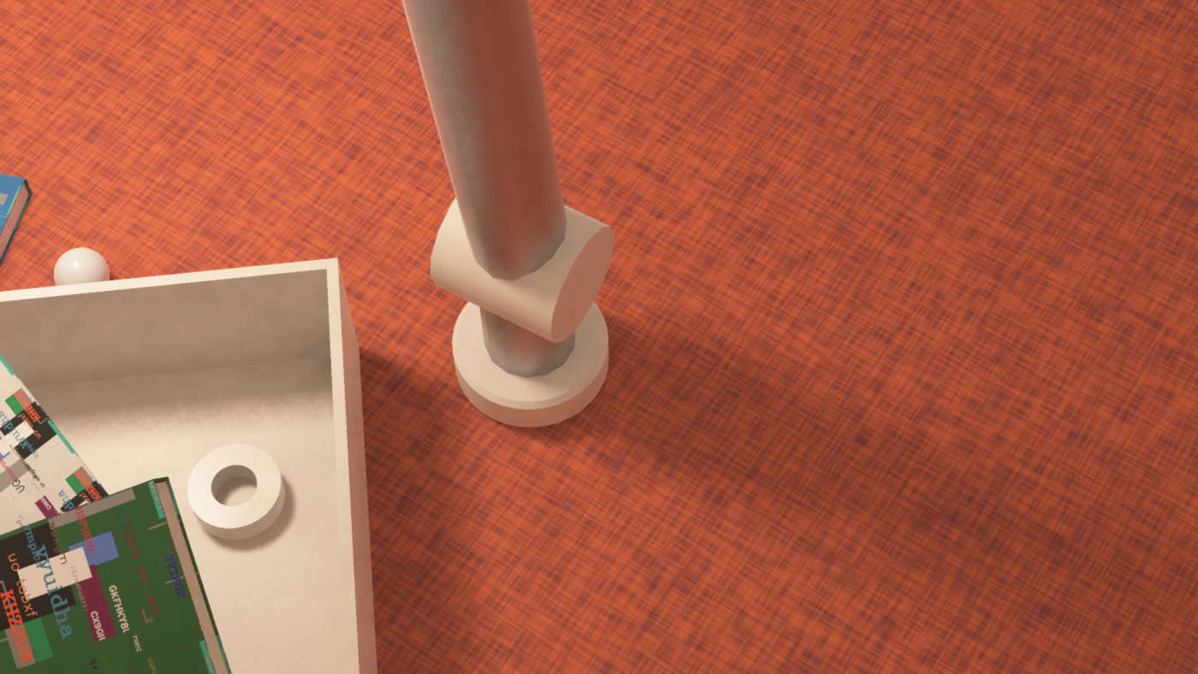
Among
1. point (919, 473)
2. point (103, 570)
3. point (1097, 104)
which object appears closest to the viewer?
point (103, 570)

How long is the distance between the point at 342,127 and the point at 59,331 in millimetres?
294

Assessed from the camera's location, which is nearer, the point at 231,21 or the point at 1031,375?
the point at 1031,375

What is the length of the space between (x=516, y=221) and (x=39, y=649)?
1.261ft

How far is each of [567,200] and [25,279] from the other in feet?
1.346

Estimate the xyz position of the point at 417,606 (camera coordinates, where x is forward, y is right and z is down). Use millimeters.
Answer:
(1333, -123, 183)

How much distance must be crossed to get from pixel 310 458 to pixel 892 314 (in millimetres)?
435

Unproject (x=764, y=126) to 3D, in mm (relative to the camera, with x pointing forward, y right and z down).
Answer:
(1530, 129, -164)

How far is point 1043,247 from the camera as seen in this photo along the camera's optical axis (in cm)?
147.0

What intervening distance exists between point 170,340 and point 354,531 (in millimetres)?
234

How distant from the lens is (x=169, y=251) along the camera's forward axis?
148.0 cm

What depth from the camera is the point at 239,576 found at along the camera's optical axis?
1342mm

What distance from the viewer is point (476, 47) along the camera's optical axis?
1.020 metres

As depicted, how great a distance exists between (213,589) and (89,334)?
199mm

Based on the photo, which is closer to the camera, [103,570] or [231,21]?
[103,570]

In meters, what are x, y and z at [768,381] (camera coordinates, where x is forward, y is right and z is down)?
(1.416, 0.122, 0.032)

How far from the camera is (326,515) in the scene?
1365 mm

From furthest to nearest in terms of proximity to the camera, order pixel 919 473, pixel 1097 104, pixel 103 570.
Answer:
pixel 1097 104 > pixel 919 473 > pixel 103 570

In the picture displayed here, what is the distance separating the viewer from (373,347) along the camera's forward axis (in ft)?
4.708

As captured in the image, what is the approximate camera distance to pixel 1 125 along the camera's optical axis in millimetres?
1541

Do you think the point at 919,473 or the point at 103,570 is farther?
the point at 919,473

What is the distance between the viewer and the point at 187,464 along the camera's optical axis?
1.386 m

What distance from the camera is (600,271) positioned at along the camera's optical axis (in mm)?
1315
